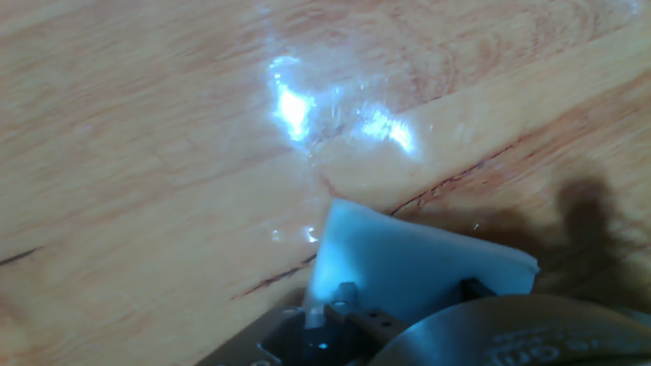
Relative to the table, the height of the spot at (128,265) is 0.0 cm.
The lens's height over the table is 22.9 cm.
